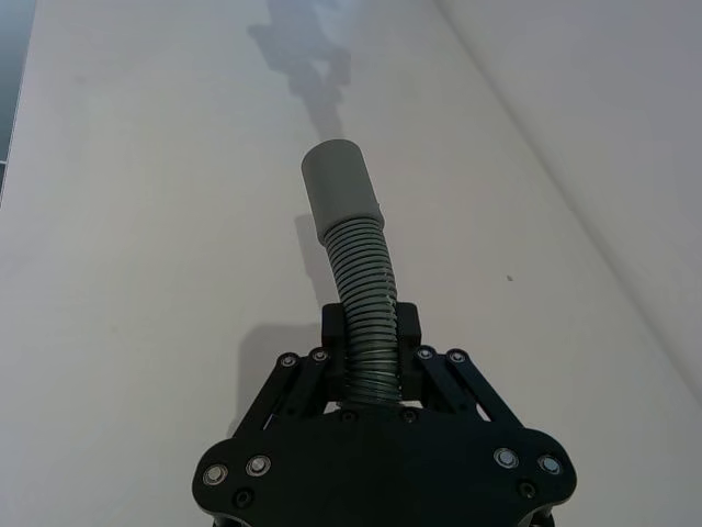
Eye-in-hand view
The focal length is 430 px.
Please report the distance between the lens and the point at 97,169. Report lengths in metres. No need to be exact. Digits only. 0.24
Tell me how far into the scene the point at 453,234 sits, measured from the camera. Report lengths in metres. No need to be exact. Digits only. 0.35
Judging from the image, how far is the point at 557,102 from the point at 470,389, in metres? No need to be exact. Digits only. 0.51
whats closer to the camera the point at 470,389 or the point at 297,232 point at 470,389
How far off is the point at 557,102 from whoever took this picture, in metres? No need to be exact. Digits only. 0.54
